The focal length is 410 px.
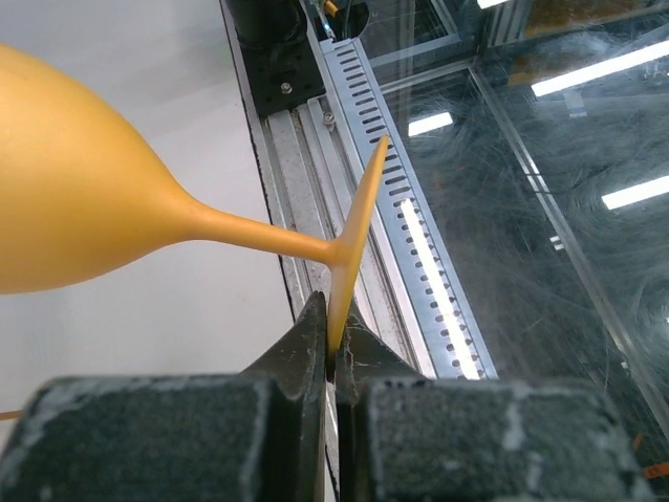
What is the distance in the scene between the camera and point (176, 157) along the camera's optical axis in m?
0.397

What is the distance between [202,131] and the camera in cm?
40.4

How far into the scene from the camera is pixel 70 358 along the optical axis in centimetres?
33.7

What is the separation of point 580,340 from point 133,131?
0.297 metres

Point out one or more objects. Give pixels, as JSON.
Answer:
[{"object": "orange wine glass", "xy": [93, 199]}]

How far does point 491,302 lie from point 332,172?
17.0cm

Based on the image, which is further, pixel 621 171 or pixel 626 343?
pixel 621 171

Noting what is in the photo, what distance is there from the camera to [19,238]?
104 millimetres

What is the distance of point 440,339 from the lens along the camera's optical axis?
29.6 cm

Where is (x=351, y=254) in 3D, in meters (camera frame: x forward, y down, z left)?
(0.101, 0.001, -0.004)

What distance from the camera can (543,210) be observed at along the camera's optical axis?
318 millimetres

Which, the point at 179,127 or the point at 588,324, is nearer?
the point at 588,324

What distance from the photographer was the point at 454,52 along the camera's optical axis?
0.388 meters

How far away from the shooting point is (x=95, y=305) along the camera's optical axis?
352 millimetres

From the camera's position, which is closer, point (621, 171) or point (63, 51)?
point (621, 171)

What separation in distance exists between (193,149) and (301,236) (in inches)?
12.48

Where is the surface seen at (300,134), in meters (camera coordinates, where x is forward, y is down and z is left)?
(0.388, -0.111, 0.032)

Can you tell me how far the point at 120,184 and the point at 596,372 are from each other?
30.2 centimetres
